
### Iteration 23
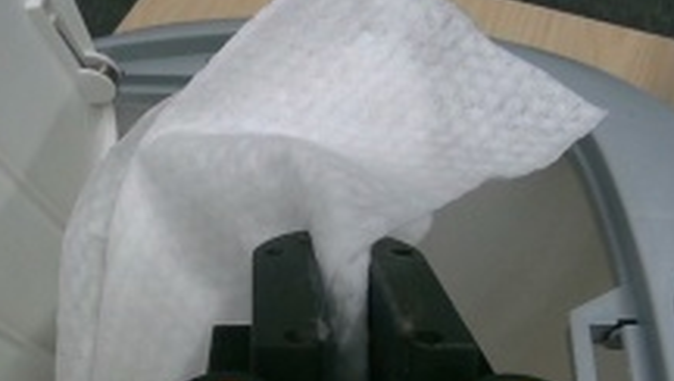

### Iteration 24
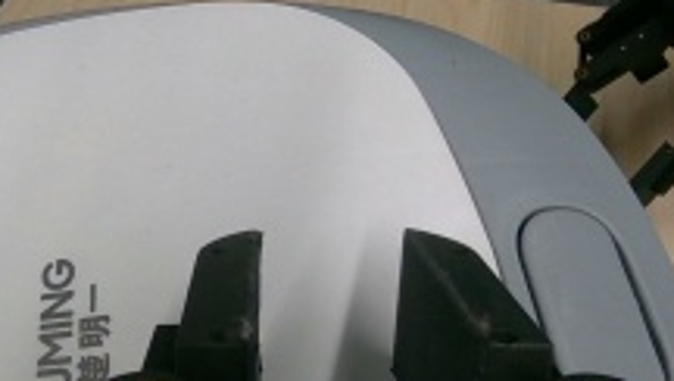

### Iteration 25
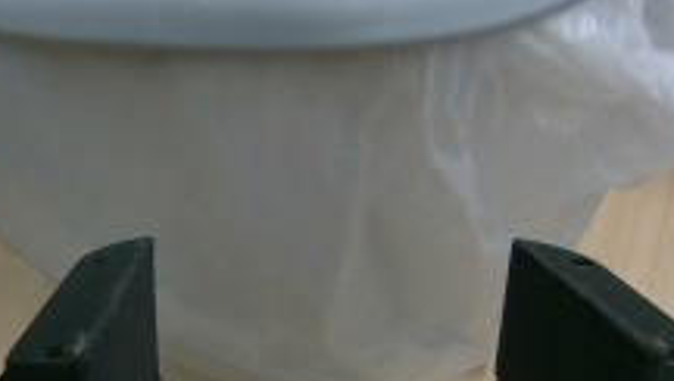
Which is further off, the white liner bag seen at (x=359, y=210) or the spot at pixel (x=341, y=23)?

The white liner bag seen at (x=359, y=210)

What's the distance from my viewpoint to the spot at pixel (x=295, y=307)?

7.8 inches

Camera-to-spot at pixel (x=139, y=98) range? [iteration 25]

5.9 inches

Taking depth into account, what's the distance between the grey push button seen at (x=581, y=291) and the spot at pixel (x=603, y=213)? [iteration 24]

0.8 inches

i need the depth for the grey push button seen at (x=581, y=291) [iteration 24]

5.0 inches

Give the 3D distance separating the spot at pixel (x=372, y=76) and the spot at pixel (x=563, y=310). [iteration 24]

2.5 inches

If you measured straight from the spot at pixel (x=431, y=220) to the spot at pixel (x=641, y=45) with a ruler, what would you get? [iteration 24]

12.3 inches

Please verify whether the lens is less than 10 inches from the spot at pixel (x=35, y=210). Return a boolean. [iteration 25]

True

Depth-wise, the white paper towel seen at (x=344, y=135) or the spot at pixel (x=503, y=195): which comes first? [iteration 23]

The white paper towel seen at (x=344, y=135)

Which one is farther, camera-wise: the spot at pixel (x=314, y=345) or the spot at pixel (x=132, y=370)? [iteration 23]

The spot at pixel (x=132, y=370)

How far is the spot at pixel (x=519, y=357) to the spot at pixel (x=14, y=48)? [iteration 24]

5.6 inches

